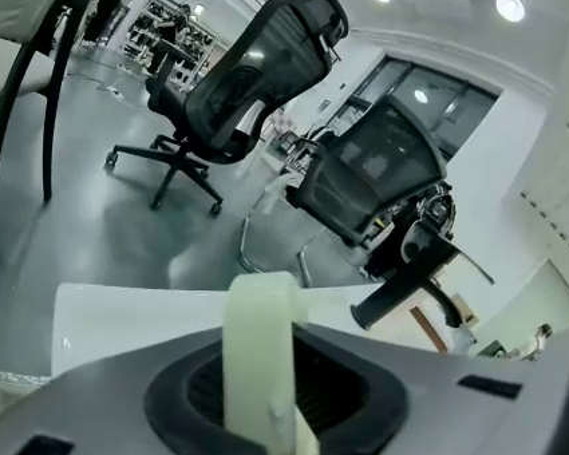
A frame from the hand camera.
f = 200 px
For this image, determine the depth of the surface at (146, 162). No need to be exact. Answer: 101 cm.
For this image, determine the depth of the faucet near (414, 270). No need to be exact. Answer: 26 cm.
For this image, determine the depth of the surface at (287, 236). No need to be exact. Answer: 158 cm.
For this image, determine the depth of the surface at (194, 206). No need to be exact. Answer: 105 cm.
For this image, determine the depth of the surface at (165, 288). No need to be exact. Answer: 60 cm.
